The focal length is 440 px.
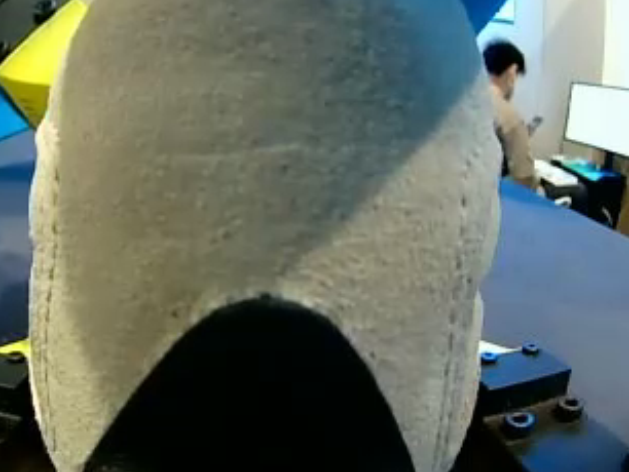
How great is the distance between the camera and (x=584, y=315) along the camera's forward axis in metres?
0.201

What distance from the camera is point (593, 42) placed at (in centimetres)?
231.2

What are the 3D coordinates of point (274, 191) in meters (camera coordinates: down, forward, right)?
(-0.006, 0.055, -0.005)

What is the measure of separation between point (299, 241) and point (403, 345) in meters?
0.022

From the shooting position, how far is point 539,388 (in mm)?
84

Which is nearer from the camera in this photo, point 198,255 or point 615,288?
point 198,255

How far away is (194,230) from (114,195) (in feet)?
0.040

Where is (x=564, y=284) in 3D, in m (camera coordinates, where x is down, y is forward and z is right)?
(0.035, 0.236, 0.154)

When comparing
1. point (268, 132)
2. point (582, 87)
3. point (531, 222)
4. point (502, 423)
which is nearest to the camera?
point (268, 132)

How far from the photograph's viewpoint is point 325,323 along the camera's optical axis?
56 mm

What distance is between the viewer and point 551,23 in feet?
6.911

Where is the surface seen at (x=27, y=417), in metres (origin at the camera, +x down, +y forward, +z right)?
(0.039, 0.068, -0.054)

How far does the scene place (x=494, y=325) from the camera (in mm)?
192

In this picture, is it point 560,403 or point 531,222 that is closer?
point 560,403

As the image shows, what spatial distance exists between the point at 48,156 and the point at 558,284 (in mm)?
265

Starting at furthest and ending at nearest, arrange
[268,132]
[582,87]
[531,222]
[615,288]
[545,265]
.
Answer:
[582,87], [531,222], [545,265], [615,288], [268,132]

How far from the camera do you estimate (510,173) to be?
1.686 meters

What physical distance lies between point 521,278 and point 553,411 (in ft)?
0.597

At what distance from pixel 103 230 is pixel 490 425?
77 millimetres

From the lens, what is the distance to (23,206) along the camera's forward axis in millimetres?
258

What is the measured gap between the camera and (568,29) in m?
2.178

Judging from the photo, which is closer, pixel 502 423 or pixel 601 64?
pixel 502 423

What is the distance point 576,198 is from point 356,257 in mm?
2273
